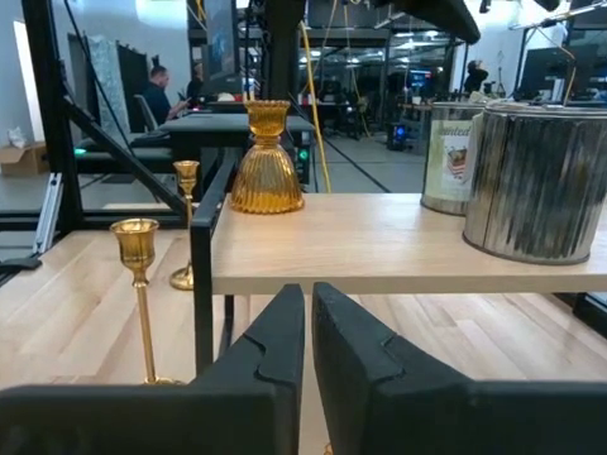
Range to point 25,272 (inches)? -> about 21.9in
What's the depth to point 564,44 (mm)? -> about 3283mm
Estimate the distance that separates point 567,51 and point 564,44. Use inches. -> about 2.2in
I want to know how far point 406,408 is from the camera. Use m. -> about 0.051m
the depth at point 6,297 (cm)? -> about 48.4cm
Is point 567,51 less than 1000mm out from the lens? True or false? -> false
